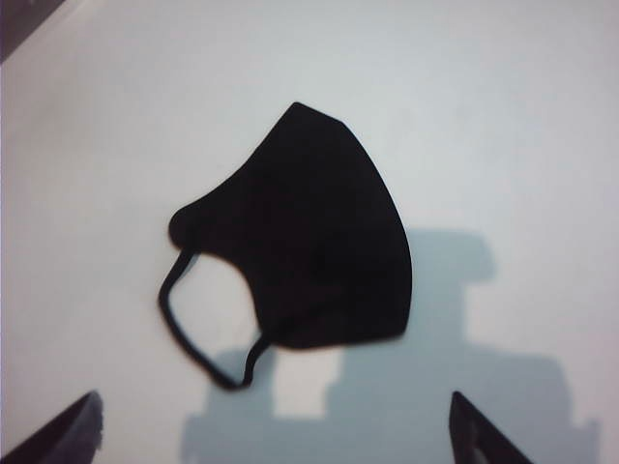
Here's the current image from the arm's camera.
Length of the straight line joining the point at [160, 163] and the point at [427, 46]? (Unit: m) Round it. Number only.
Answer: 0.16
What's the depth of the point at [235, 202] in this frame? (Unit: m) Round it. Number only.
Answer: 0.23
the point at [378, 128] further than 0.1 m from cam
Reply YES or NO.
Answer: YES
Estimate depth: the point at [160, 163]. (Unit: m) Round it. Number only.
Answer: 0.25
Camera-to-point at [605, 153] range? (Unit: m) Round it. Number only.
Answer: 0.22
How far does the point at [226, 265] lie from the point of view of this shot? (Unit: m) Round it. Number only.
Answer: 0.23
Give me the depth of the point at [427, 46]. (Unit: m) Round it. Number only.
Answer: 0.24
